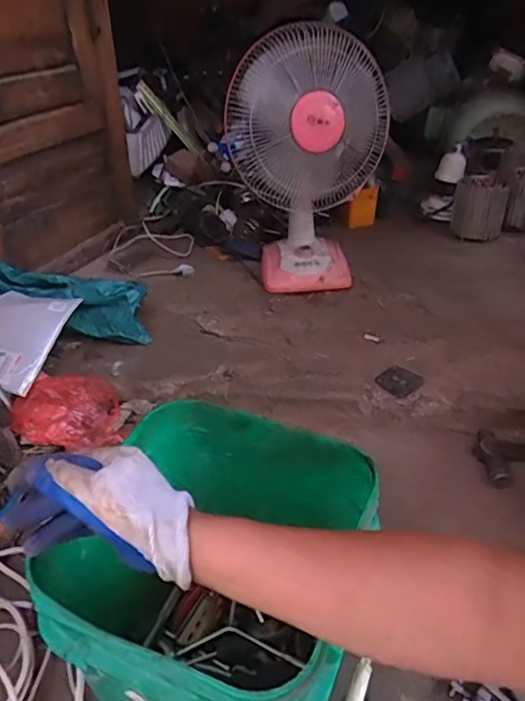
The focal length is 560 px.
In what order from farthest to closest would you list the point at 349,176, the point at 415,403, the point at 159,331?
1. the point at 349,176
2. the point at 159,331
3. the point at 415,403

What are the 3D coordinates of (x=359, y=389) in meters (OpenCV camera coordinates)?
(0.209, 0.084, 1.204)

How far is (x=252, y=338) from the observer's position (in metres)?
1.34

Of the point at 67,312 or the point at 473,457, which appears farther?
the point at 67,312

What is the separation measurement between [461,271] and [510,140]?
74.7 cm

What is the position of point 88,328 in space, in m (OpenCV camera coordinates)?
(-0.407, -0.052, 1.309)

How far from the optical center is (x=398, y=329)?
139.6cm

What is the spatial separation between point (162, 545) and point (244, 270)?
1295 mm

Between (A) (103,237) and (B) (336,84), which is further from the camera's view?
(A) (103,237)

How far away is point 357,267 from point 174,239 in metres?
0.57

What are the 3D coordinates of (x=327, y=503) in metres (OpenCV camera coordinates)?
(0.081, 0.191, 0.700)

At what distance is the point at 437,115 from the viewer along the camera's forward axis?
2.54m

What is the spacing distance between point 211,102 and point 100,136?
67.5 centimetres

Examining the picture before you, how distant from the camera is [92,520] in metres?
0.39

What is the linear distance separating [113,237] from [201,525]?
1.51m

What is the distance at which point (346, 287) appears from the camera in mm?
1537

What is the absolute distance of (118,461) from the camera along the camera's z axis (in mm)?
421

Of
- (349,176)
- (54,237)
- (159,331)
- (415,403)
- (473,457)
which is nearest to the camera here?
(473,457)

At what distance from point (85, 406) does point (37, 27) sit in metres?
0.97

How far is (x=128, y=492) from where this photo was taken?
398 millimetres

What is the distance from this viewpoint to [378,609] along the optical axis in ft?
1.21

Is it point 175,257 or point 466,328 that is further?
point 175,257

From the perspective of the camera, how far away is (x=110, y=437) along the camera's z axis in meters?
1.13
